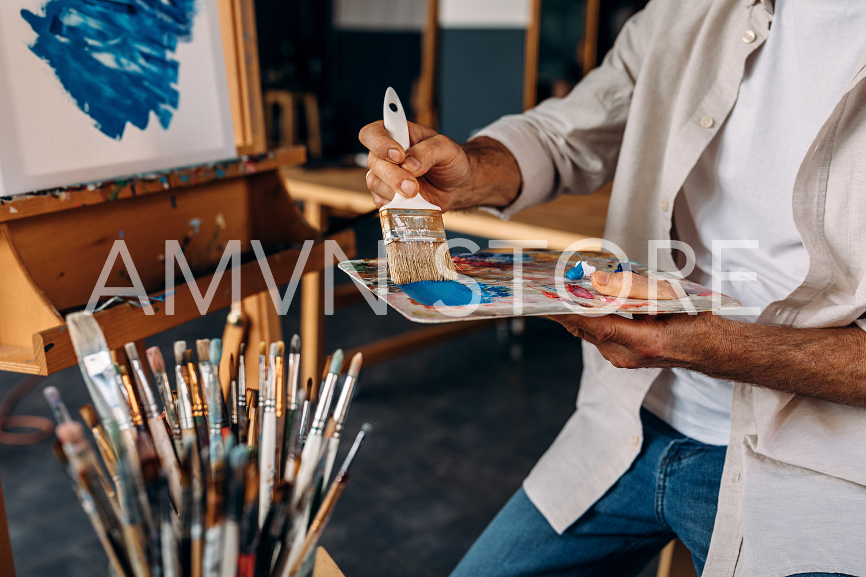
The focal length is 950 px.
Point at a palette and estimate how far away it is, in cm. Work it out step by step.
Position in the image: (522, 295)
Edge pixels: (342, 268), (737, 302)
Size in pixels = sqrt((737 - 342)^2 + (302 - 268)^2) = 396 px
Real size: about 37.0 cm
Depth = focal length * real size / size in pixels = 950 * 37.0 / 396 = 88.8 cm
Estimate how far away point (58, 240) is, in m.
1.009
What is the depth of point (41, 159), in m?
0.996
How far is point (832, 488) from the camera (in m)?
1.016
